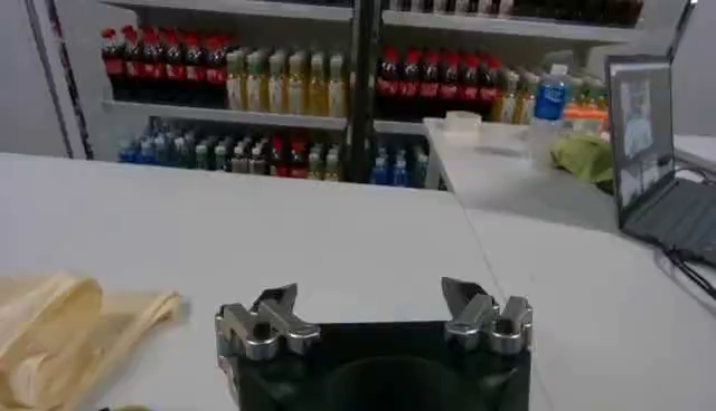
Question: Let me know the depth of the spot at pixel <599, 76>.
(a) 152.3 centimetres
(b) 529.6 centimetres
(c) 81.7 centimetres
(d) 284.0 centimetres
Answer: a

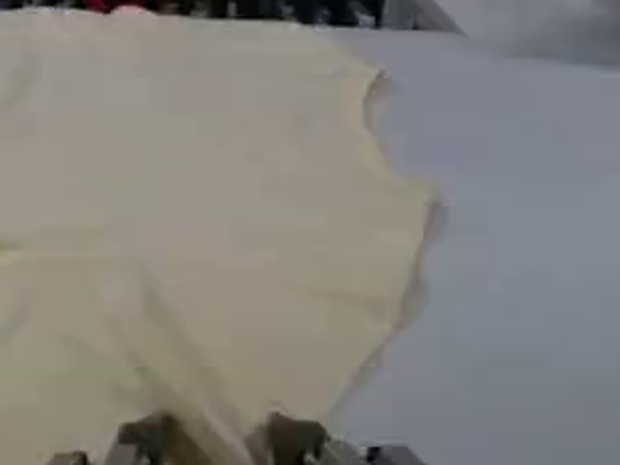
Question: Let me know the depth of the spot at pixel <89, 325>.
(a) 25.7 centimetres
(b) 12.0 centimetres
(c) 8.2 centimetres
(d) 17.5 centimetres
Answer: a

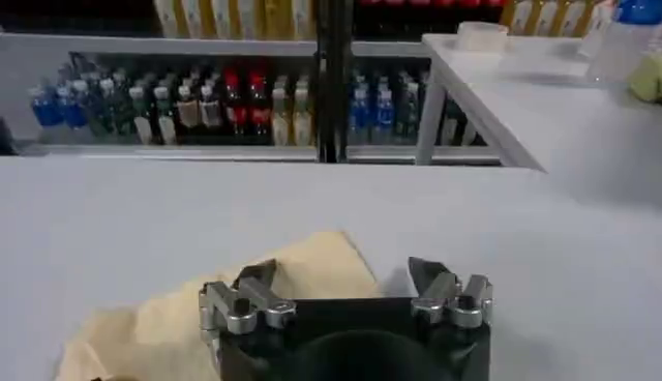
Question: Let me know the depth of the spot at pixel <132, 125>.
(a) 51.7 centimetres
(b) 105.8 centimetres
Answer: b

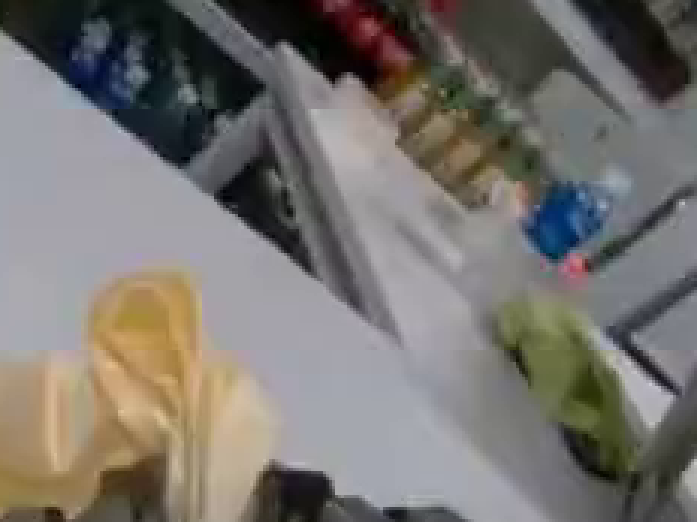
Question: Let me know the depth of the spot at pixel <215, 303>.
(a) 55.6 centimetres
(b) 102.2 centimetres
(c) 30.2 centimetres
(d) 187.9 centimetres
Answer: a

